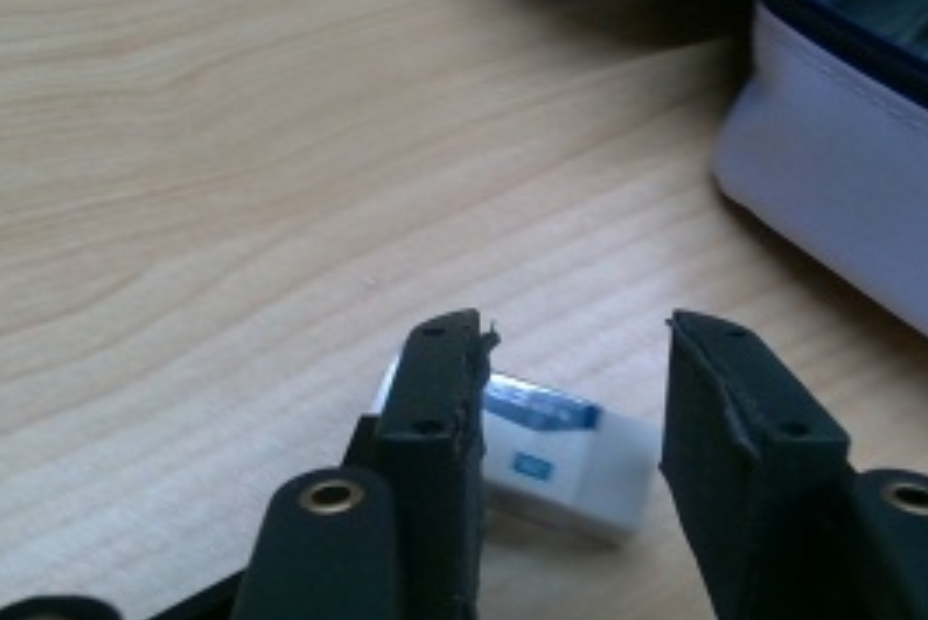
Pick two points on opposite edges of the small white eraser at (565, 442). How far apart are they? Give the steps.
Real size ≈ 1.9 cm
Edges: (542, 521), (579, 397)
Size in the image = √((579 - 542)² + (521 - 397)²) = 129 px
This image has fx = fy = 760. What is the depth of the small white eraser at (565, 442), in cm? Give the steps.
Depth = focal length × real size / size in the image = 760 × 1.9 / 129 = 11.2 cm
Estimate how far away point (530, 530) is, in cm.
11.8
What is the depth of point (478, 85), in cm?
17.3
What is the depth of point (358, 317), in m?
0.136
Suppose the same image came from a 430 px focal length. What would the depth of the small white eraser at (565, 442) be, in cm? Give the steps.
Depth = focal length × real size / size in the image = 430 × 1.9 / 129 = 6.3 cm
